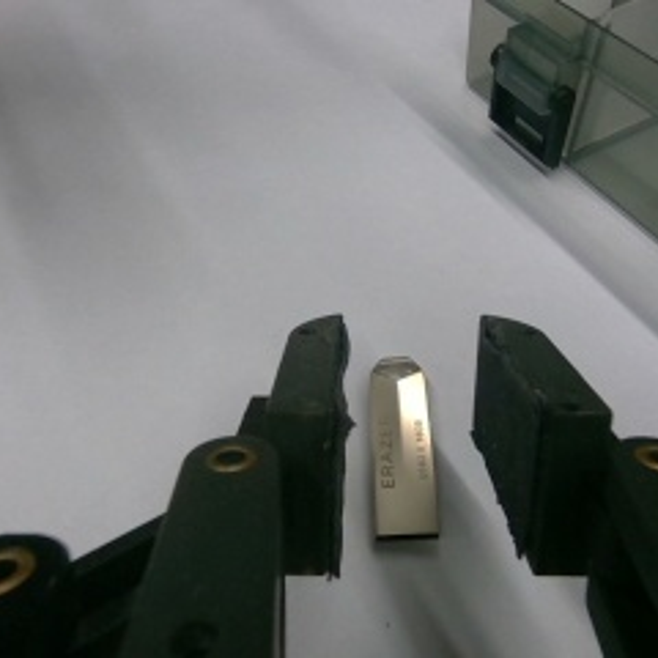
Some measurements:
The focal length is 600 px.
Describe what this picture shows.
Two black gripper jaws are open on either side of a silver USB stick on a white surface, with part of a clear, greenish-grey plastic box with a latch at the top right.
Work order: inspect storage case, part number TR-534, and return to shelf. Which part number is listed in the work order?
The part number listed is TR-534.
Ignore everything else; how wide is the silver USB stick located at 404,448? A rough figure will do.
About 12 mm
Roughly how long would you say the silver USB stick located at 404,448 is? A rough figure will do.
About 37 mm
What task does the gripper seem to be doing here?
It seems to be lining up its open jaws to pick up a small item from the white surface.
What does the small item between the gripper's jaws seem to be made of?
Shiny metal
